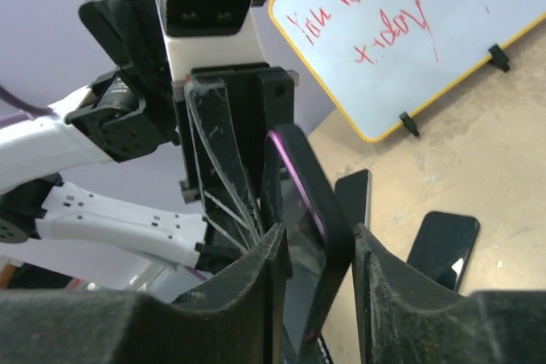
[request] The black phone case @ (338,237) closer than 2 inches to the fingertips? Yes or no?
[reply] Yes
